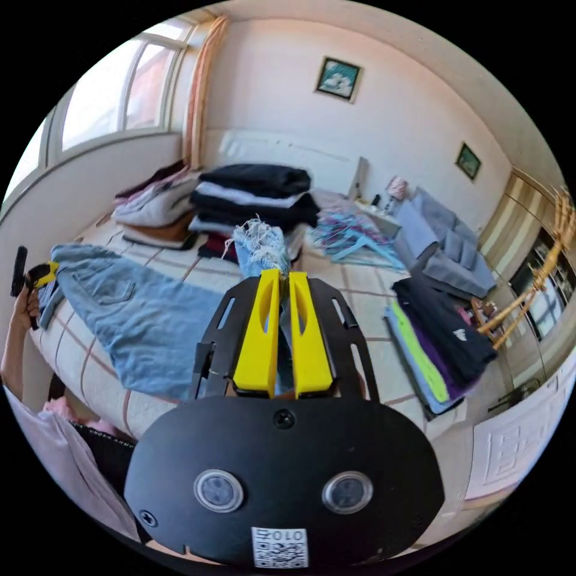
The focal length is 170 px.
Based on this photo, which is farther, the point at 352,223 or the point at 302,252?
the point at 352,223

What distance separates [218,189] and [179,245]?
0.298 m

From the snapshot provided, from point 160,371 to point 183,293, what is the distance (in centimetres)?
23.9

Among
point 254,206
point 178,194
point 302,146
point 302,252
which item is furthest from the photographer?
point 302,146

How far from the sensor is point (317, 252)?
29.61 inches

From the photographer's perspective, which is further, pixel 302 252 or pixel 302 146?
pixel 302 146

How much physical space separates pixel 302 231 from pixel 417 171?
240.0cm

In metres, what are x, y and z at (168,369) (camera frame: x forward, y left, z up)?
(0.290, 0.265, -0.165)

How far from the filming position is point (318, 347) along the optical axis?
0.238 feet

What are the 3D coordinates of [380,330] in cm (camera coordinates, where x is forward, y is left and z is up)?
(51.4, -31.1, -12.6)

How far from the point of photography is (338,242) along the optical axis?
2.640 ft

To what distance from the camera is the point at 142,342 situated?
0.999ft

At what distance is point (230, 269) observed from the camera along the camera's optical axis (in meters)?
0.561

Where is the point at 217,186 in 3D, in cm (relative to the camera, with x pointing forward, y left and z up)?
(38.7, 19.8, 29.5)

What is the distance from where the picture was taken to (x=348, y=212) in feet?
3.103

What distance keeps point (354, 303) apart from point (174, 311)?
57.4cm

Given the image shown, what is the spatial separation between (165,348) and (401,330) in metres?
0.675

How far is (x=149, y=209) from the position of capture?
1.413 ft

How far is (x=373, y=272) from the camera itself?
736 millimetres

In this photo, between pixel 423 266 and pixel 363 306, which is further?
pixel 423 266

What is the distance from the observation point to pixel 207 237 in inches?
20.79

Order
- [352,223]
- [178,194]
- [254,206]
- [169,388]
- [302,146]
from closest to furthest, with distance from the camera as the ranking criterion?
[169,388], [254,206], [178,194], [352,223], [302,146]

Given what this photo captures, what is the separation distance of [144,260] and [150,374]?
456 mm
